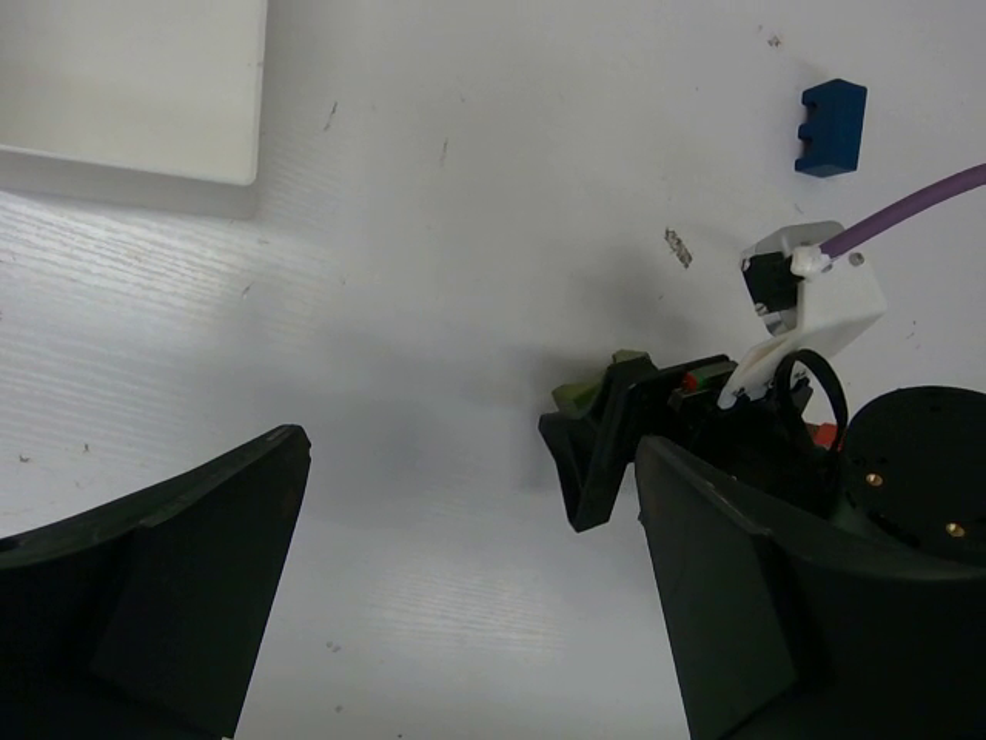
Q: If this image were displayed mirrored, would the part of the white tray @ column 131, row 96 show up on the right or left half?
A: right
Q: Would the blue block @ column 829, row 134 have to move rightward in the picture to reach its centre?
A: no
